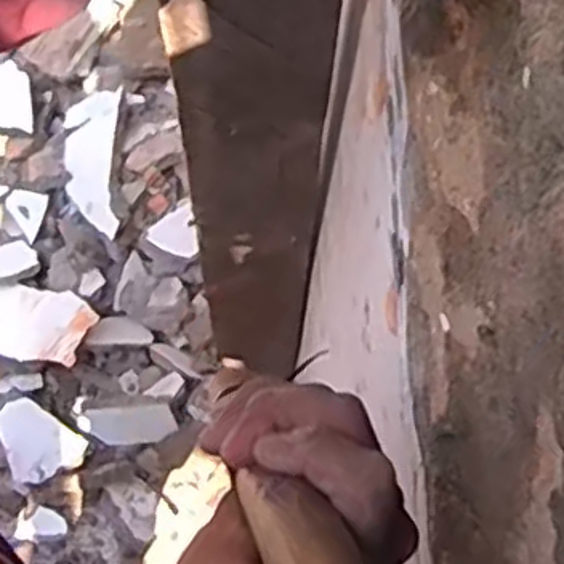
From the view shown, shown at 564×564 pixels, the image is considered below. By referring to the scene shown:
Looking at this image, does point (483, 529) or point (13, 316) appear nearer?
point (483, 529)

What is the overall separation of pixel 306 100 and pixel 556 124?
392mm

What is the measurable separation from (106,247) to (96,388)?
221 mm

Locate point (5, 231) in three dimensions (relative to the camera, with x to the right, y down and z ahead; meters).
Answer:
(-0.455, -0.083, 1.468)

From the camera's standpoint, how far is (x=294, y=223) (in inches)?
33.96

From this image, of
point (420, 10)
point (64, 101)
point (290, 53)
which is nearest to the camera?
point (420, 10)

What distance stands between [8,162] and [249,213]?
0.791 metres

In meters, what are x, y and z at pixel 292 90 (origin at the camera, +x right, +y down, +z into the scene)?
(0.007, -0.138, 0.660)

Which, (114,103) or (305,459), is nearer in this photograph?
(305,459)

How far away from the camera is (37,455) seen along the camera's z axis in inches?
53.12

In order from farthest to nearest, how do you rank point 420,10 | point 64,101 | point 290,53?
1. point 64,101
2. point 290,53
3. point 420,10

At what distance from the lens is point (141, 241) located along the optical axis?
4.609 ft

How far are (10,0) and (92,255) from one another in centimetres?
109.5

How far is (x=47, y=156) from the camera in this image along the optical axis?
1478 mm

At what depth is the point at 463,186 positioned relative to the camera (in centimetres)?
40.2

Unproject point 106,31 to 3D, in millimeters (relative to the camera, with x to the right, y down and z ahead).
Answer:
(-301, -430, 1538)

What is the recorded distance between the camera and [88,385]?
4.628ft

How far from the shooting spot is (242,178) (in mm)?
770

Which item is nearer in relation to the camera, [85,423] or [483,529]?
[483,529]

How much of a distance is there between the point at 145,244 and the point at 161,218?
0.060 meters

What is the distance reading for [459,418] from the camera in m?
0.425

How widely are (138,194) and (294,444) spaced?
3.833ft

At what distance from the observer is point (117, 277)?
1.403m
